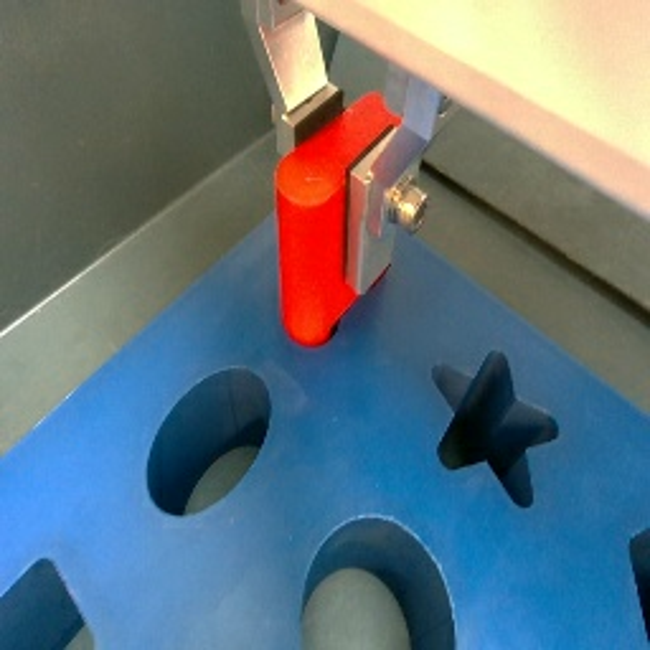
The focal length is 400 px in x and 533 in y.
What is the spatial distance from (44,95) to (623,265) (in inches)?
12.65

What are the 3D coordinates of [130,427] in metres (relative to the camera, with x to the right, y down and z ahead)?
(-0.062, 0.026, 0.131)

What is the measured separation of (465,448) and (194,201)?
199mm

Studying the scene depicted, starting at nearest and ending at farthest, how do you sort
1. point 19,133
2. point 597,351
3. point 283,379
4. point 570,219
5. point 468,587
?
point 468,587 → point 283,379 → point 19,133 → point 597,351 → point 570,219

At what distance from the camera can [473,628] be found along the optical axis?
109mm

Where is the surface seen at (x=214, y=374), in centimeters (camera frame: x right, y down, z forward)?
(-3.7, 1.3, 14.3)

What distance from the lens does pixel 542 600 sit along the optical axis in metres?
0.113

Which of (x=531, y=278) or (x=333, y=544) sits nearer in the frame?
(x=333, y=544)

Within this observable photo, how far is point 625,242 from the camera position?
0.226 metres

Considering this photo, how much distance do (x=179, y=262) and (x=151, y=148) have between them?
5.8 centimetres

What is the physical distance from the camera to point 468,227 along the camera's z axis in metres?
0.262

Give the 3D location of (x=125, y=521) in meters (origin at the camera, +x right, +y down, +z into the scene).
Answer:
(-0.057, 0.044, 0.117)

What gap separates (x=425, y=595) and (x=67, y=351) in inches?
7.39

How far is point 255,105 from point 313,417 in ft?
0.695

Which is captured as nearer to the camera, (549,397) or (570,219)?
(549,397)

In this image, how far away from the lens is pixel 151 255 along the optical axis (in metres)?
0.236

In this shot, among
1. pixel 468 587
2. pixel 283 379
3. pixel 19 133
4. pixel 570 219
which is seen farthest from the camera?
pixel 570 219

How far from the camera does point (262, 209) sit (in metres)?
0.260

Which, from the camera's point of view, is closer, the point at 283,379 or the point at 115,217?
the point at 283,379

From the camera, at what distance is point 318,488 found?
4.93 inches

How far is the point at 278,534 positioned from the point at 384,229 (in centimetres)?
7.7

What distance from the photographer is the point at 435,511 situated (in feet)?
0.406

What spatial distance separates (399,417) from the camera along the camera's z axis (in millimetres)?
139
